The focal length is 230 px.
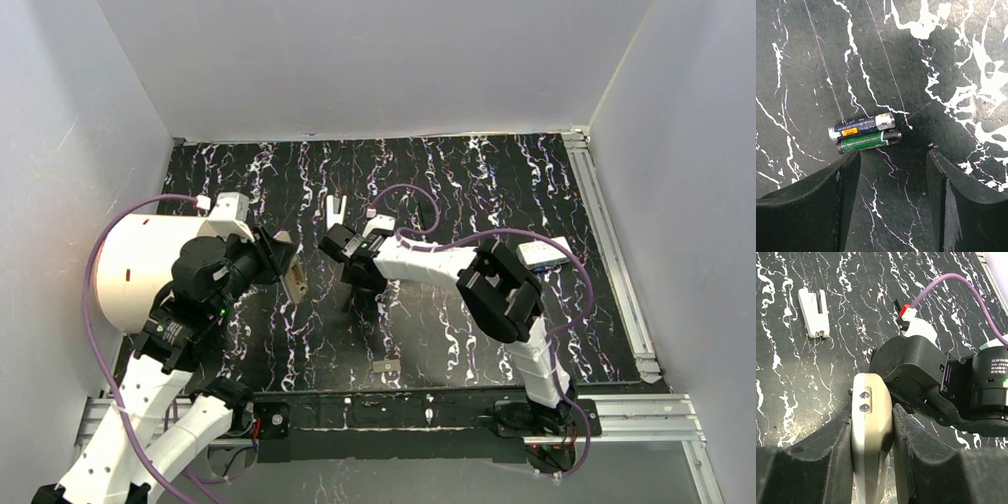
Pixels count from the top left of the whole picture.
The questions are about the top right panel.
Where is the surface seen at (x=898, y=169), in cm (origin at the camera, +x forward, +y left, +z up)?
(15.8, -1.2, -3.1)

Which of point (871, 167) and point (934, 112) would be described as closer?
point (934, 112)

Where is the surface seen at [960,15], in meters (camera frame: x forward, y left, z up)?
(0.119, -0.042, 0.059)

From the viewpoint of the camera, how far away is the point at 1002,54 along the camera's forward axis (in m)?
0.121

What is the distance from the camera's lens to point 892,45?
132mm

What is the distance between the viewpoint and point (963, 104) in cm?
13.4

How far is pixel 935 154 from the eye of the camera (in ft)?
0.421

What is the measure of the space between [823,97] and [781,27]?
0.156ft

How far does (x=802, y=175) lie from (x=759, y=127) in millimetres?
46

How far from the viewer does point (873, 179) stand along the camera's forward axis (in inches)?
6.50

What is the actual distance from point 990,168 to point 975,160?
0.45 inches

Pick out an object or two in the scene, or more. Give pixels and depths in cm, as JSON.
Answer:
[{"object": "batteries", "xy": [865, 131], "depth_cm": 14.5}]

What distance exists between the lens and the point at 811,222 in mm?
73

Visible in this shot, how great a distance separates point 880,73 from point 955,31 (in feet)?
0.159

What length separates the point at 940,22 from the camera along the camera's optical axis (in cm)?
12.2

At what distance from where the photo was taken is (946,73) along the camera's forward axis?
0.131 meters

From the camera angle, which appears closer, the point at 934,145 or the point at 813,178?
the point at 813,178

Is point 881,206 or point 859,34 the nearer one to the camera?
point 859,34
